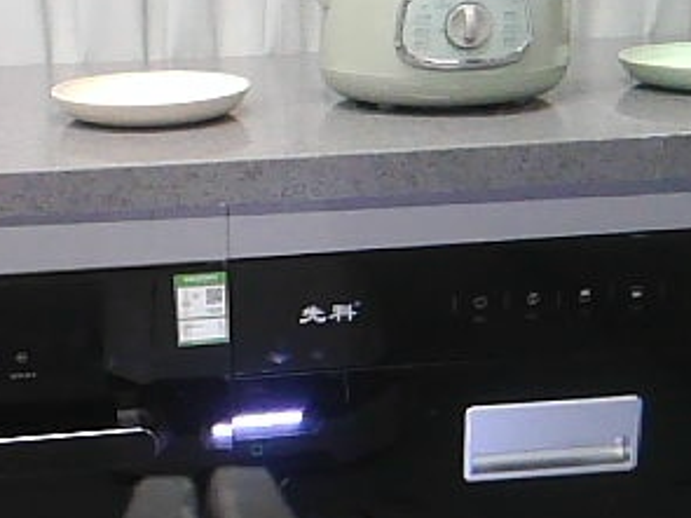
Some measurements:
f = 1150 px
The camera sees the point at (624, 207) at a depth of one hundred four centimetres.
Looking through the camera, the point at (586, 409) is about one hundred ten centimetres away.
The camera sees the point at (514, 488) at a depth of one hundred eleven centimetres.
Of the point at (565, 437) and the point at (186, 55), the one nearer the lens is the point at (565, 437).
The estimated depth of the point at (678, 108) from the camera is one hundred twelve centimetres.
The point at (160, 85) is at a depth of one hundred twenty-one centimetres.
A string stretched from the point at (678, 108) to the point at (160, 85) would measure fifty-one centimetres.
